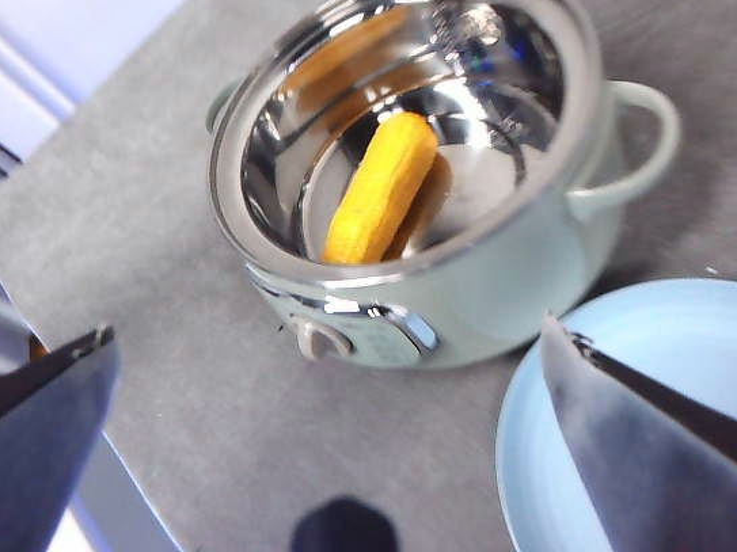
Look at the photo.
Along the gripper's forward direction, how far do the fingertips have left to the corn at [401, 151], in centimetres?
Estimated 27 cm.
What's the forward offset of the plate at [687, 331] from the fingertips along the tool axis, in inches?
7 in more.
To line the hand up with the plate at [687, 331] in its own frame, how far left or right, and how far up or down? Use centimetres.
Move the gripper 19 cm right and 11 cm down.
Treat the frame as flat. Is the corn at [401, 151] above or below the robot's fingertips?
The corn at [401, 151] appears above the robot's fingertips in the frame.
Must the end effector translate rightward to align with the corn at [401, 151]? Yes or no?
Yes
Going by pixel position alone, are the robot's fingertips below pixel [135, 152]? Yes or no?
Yes.
